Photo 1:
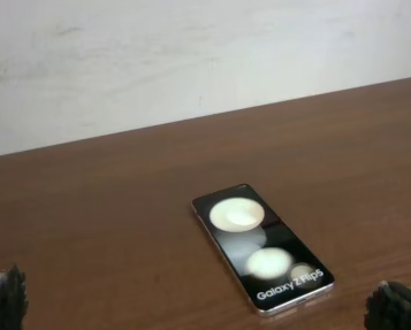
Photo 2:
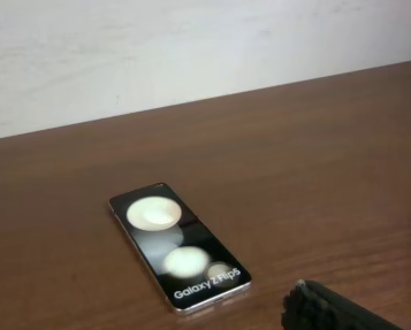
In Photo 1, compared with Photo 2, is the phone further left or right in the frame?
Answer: Right
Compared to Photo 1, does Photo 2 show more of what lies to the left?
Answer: No
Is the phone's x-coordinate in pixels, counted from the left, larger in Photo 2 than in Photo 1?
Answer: No
